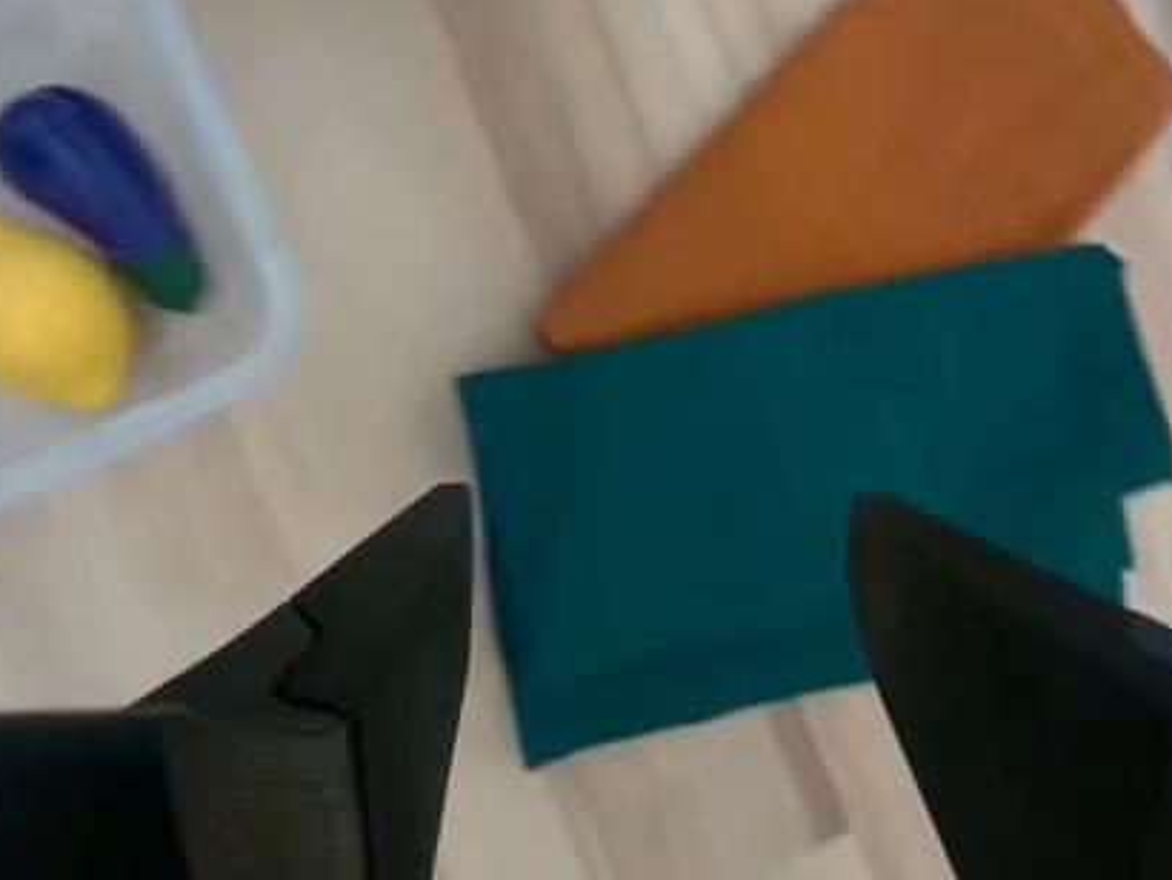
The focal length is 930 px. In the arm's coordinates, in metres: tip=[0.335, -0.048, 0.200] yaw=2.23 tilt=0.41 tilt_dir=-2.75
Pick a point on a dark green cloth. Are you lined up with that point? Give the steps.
Dark green cloth: pixel (947, 390)
Going straight down, the gripper lands at: (532, 455)
Gap right in the image ~ 0.143 m
Gap up in the image ~ 0.022 m
Image right, in the arm's axes = (cos(yaw), sin(yaw)) = (cos(2.23), sin(2.23)) = (-0.612, 0.790)
Image up, in the arm's axes = (-sin(yaw), cos(yaw)) = (-0.790, -0.612)
Move = gap right * image right + gap up * image up = 0.143 * (-0.612, 0.790) + 0.022 * (-0.790, -0.612) = (-0.105, 0.100) m
Target = tip + move = (0.335, -0.048) + (-0.105, 0.100) = (0.230, 0.052) m
Length of the move = sqrt((-0.105)**2 + 0.100**2) = 0.145 m
Lined up (within 0.02 m)? 0.145 >= 0.02, so no
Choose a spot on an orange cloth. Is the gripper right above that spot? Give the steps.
Orange cloth: pixel (927, 150)
Going straight down, the gripper lands at: (532, 455)
Gap right in the image ~ 0.138 m
Gap up in the image ~ 0.106 m
Image right, in the arm's axes = (cos(yaw), sin(yaw)) = (cos(2.23), sin(2.23)) = (-0.612, 0.790)
Image up, in the arm's axes = (-sin(yaw), cos(yaw)) = (-0.790, -0.612)
Move = gap right * image right + gap up * image up = 0.138 * (-0.612, 0.790) + 0.106 * (-0.790, -0.612) = (-0.168, 0.044) m
Target = tip + move = (0.335, -0.048) + (-0.168, 0.044) = (0.167, -0.004) m
Length of the move = sqrt((-0.168)**2 + 0.044**2) = 0.174 m
Lined up (within 0.02 m)? 0.174 >= 0.02, so no
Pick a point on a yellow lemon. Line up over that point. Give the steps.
Yellow lemon: pixel (38, 298)
Going straight down, the gripper lands at: (532, 455)
Gap right in the image ~ -0.138 m
Gap up in the image ~ 0.045 m
Image right, in the arm's axes = (cos(yaw), sin(yaw)) = (cos(2.23), sin(2.23)) = (-0.612, 0.790)
Image up, in the arm's axes = (-sin(yaw), cos(yaw)) = (-0.790, -0.612)
Move = gap right * image right + gap up * image up = -0.138 * (-0.612, 0.790) + 0.045 * (-0.790, -0.612) = (0.049, -0.137) m
Target = tip + move = (0.335, -0.048) + (0.049, -0.137) = (0.384, -0.185) m
Length of the move = sqrt(0.049**2 + (-0.137)**2) = 0.145 m
Already lined up (within 0.02 m)? 0.145 >= 0.02, so no
